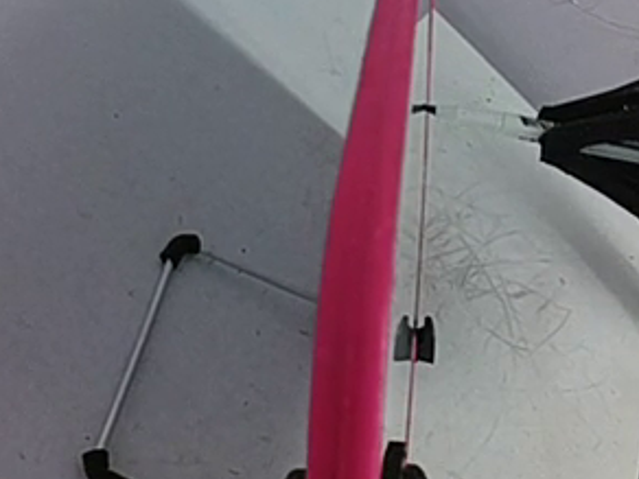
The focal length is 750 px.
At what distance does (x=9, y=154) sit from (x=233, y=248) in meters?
0.139

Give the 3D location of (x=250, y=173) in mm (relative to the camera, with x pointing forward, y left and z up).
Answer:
(479, 45, 42)

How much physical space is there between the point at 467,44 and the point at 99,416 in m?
0.611

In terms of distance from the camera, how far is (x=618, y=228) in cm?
74.5

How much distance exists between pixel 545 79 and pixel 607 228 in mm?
189

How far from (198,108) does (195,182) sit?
65mm

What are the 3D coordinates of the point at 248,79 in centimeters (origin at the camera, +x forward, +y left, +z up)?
(53.2, 5.2, 11.5)

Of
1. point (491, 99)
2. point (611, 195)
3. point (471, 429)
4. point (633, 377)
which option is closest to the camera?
point (611, 195)

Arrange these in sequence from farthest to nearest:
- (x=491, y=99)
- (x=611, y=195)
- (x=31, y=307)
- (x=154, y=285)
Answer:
(x=491, y=99), (x=154, y=285), (x=31, y=307), (x=611, y=195)

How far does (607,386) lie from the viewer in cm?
57.0

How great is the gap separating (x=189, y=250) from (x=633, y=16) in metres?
0.569

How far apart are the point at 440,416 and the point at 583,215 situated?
346 millimetres

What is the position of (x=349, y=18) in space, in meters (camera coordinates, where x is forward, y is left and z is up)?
(0.670, -0.027, 0.205)

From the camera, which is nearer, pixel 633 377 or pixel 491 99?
pixel 633 377

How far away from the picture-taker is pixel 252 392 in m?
0.388

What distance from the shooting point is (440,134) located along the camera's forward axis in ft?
2.104

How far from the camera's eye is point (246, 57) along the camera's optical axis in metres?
0.544

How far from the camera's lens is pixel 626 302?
2.189ft

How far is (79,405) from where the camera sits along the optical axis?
32.7 cm

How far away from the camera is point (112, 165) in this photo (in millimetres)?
416

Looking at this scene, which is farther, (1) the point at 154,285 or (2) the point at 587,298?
(2) the point at 587,298

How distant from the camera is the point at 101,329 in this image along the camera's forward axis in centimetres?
35.7

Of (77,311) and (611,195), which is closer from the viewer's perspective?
(611,195)
